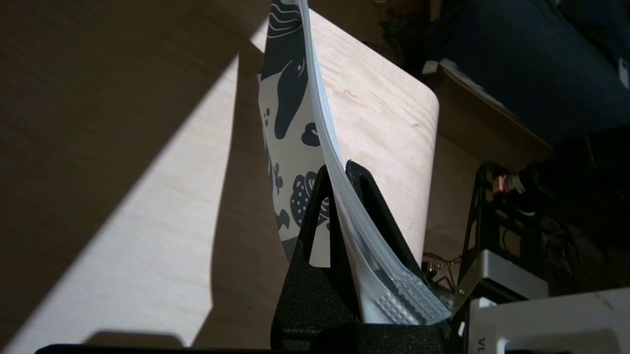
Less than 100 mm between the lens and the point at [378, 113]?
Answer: No.
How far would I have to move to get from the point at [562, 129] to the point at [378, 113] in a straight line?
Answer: 1331 mm.
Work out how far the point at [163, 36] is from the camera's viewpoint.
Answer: 232 mm.
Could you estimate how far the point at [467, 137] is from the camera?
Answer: 1491 mm.
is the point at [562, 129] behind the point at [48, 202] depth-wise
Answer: Yes.
